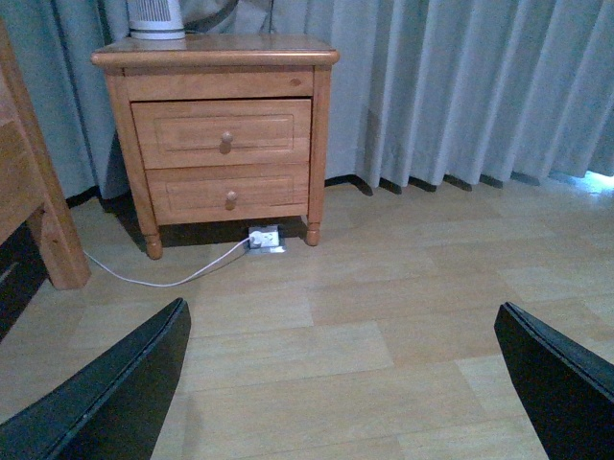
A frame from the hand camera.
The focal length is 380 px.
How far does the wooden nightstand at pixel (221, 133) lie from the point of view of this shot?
Around 0.815m.
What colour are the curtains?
The curtains are a pale greyish blue.
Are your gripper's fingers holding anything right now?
No, there is nothing between my gripper's fingers.
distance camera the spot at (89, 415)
Around 0.062m.
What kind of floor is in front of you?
It is a light, wood-look floor with a plank pattern.
